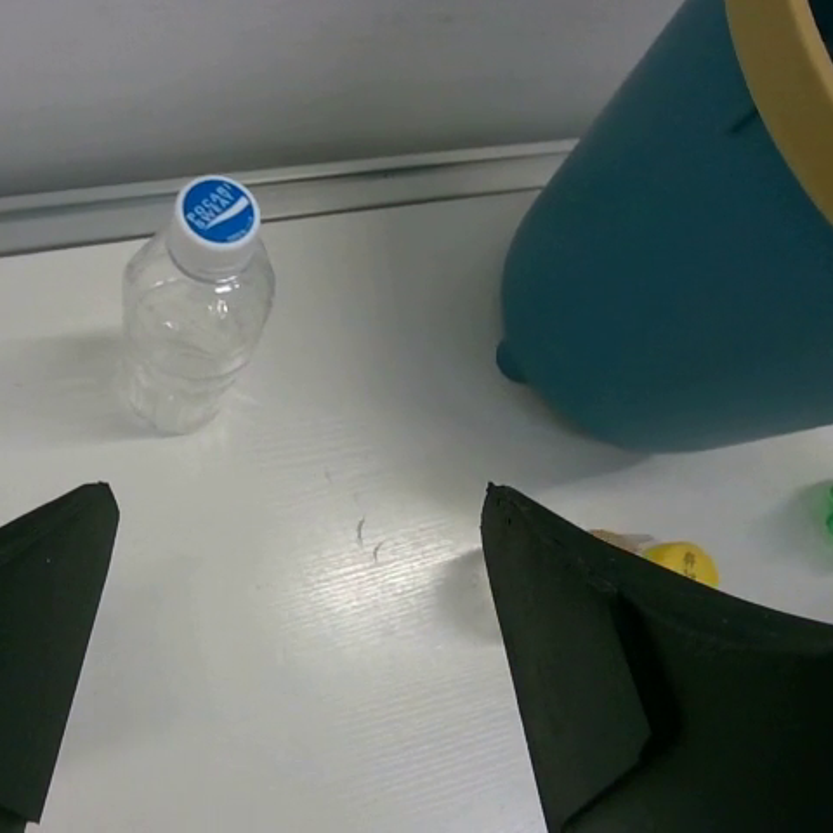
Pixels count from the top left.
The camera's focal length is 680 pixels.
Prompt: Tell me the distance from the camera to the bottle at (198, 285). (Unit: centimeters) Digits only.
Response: 25.2

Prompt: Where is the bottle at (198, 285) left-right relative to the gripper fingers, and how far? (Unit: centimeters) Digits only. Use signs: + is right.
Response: -3.8

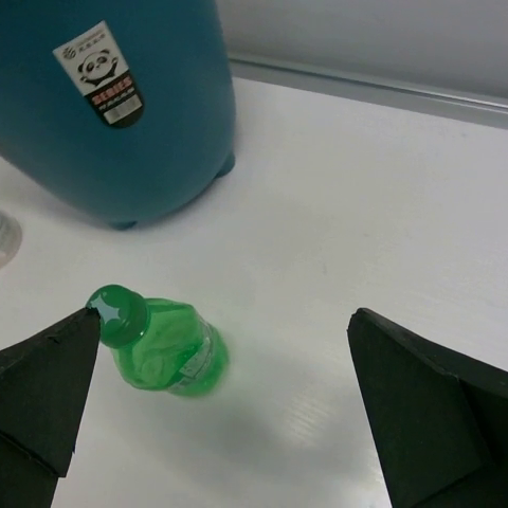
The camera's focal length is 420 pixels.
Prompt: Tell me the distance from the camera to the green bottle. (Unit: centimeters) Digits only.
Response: 24.9

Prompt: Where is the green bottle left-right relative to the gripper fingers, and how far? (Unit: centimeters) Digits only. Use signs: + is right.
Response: -3.5

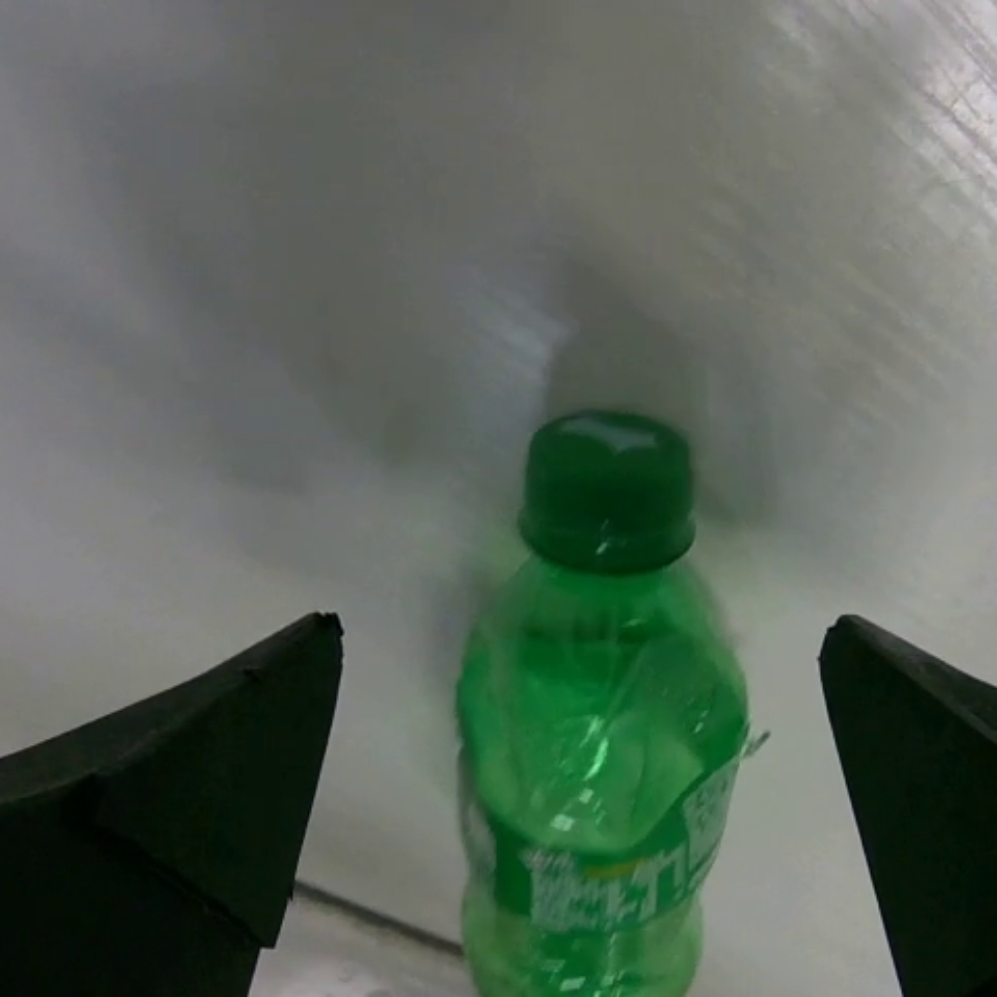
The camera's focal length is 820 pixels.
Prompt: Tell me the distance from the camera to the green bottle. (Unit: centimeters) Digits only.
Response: 14.4

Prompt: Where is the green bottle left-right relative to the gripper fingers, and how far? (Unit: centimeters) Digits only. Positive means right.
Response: +0.5

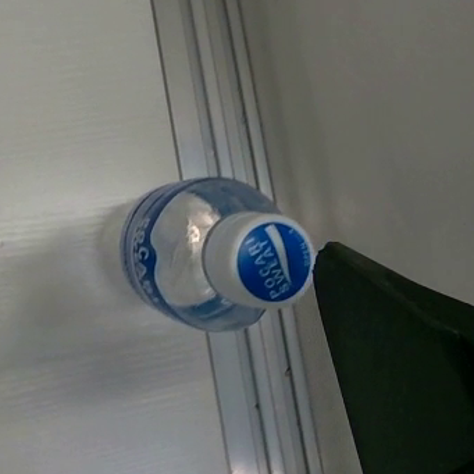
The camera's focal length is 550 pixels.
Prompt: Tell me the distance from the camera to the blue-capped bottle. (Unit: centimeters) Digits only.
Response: 17.5

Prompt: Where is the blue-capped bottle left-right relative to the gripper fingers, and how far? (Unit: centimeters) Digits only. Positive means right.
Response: +2.0

